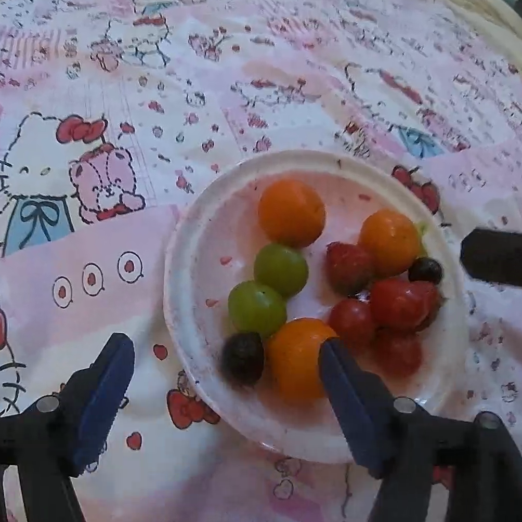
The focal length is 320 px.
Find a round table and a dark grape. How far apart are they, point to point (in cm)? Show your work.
Round table: at (66, 79), depth ~ 23.8 cm
Dark grape: at (242, 350), depth ~ 15.0 cm
Gap across the image ~ 26.2 cm
Depth gap = 23.8 - 15.0 = 8.8 cm
Total distance = sqrt(gap across the image**2 + depth gap**2) = sqrt(26.2**2 + 8.8**2) = 27.6 cm
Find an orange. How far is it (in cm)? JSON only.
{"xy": [293, 358], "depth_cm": 14.2}
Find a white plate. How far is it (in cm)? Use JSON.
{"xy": [192, 257], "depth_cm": 17.6}
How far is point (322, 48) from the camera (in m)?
0.300
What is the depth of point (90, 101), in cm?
22.9
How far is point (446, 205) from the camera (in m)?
0.212
